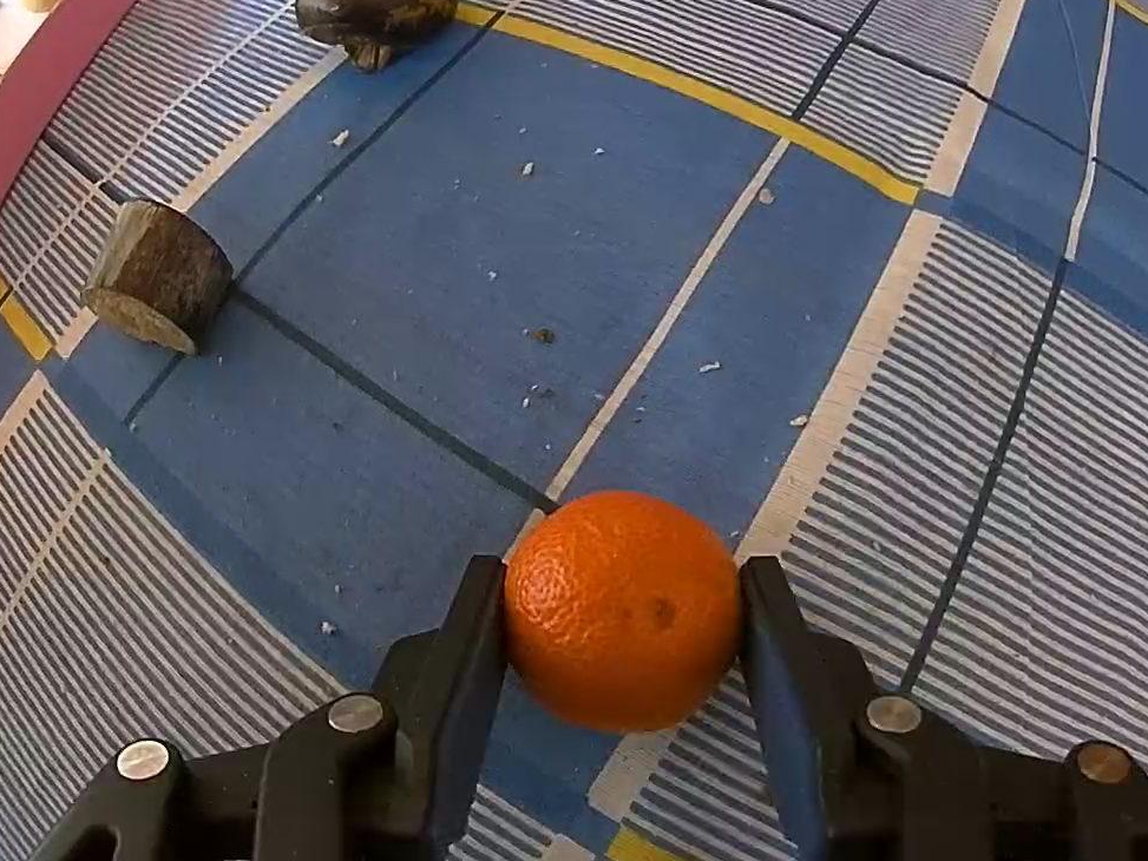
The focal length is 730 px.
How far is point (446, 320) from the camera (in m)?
0.157
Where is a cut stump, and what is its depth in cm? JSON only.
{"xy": [162, 275], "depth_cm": 13.4}
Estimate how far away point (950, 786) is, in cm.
6.4
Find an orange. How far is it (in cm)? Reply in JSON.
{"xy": [621, 589], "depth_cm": 10.1}
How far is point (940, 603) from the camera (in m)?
0.128
